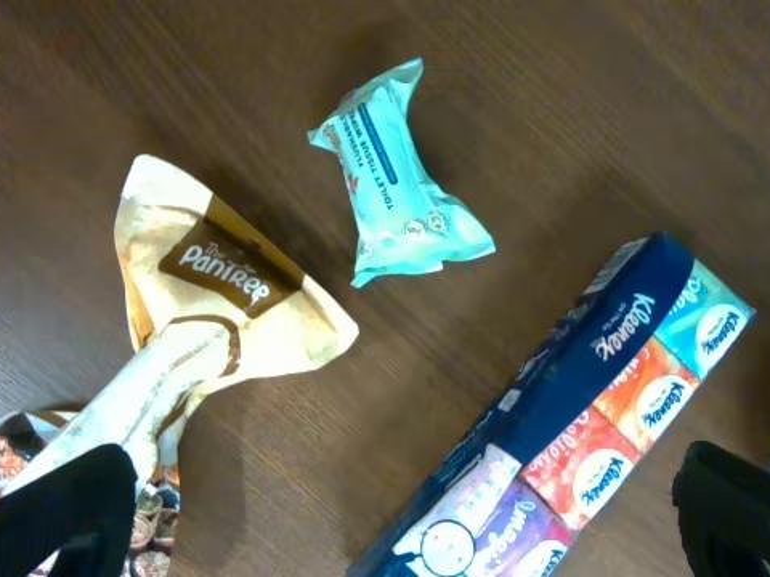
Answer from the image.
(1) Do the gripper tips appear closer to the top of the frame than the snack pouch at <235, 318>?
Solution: No.
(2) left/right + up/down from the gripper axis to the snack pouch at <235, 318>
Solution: The in-plane displacement from the gripper axis to the snack pouch at <235, 318> amounts to 3.9 inches left and 2.4 inches down.
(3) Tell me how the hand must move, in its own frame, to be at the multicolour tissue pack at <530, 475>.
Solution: Travel 2.1 inches right, 5.1 inches down and 5.0 inches forward.
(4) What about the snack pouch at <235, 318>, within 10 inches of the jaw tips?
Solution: yes
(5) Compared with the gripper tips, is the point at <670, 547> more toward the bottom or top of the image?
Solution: The point at <670, 547> is nearer the bottom of the image than the gripper tips.
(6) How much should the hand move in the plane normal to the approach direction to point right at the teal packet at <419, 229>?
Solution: The sideways and vertical offset from the gripper's axis to the teal packet at <419, 229> is 0.1 inches left and 0.9 inches down.
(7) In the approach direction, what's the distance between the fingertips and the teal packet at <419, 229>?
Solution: Still 7.8 inches.
